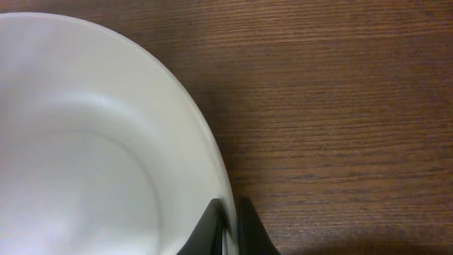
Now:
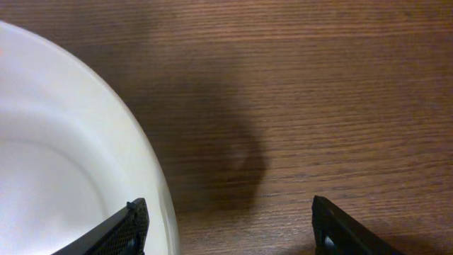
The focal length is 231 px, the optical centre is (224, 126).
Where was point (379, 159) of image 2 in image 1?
[394, 163]
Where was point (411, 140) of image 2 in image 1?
[432, 144]
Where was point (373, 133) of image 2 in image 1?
[388, 136]
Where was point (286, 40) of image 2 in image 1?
[297, 43]
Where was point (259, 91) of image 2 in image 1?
[269, 92]
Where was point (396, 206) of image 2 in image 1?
[414, 213]
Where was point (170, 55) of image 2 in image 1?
[184, 58]
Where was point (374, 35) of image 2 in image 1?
[390, 36]
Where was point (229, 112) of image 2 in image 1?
[239, 112]
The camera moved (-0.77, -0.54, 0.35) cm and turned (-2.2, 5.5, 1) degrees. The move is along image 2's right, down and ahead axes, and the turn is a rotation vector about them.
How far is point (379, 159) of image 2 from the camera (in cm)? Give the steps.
Same point in image 1: (394, 163)
Lens distortion: small
With the camera's turn undone = (394, 163) rotated by (2.2, -5.5, -1) degrees = (362, 149)
Shift in x = 362 − 379 = -17 px
Pixels from centre = 362 − 224 = 138 px
Depth = (focal length × move right − pixels from centre × move ahead) ÷ shift = (231 × (-0.77) − 138 × 0.35) ÷ (-17) = (-177.87 − 48.3) ÷ (-17) = -226.17 ÷ (-17) = 13.3 cm
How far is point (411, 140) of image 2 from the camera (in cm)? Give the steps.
Same point in image 1: (432, 144)
Lens distortion: small
With the camera's turn undone = (432, 144) rotated by (2.2, -5.5, -1) degrees = (395, 131)
Shift in x = 395 − 411 = -16 px
Pixels from centre = 395 − 224 = 171 px
Depth = (focal length × move right − pixels from centre × move ahead) ÷ shift = (231 × (-0.77) − 171 × 0.35) ÷ (-16) = (-177.87 − 59.85) ÷ (-16) = -237.72 ÷ (-16) = 14.9 cm
